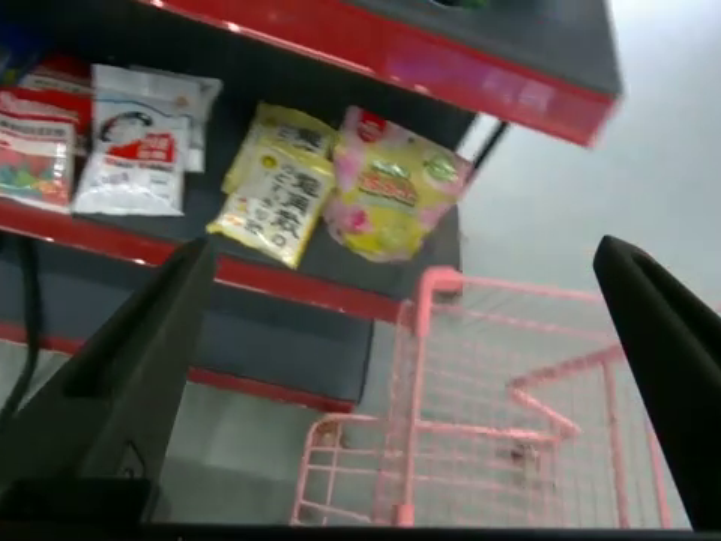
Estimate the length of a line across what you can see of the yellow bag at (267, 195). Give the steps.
Physical size ~ 12.1 cm
Edges: (240, 183), (317, 218)
Size in pixels = sqrt((317 - 240)**2 + (218 - 183)**2) = 85 px
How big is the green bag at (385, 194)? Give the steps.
Physical size ~ 15.2 cm
Edges: (335, 169), (437, 220)
Size in pixels = sqrt((437 - 335)**2 + (220 - 169)**2) = 114 px
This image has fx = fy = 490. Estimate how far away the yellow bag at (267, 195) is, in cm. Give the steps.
Distance = focal length * physical size / size in pixels = 490 * 12.1 / 85 = 69.8 cm
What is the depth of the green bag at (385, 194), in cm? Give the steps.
Distance = focal length * physical size / size in pixels = 490 * 15.2 / 114 = 65.3 cm
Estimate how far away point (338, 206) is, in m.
0.69
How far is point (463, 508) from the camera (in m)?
1.08
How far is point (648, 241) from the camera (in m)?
1.66
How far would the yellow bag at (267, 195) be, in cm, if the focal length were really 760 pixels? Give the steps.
Distance = focal length * physical size / size in pixels = 760 * 12.1 / 85 = 108.2 cm
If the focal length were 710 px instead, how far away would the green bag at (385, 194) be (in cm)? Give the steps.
Distance = focal length * physical size / size in pixels = 710 * 15.2 / 114 = 94.7 cm
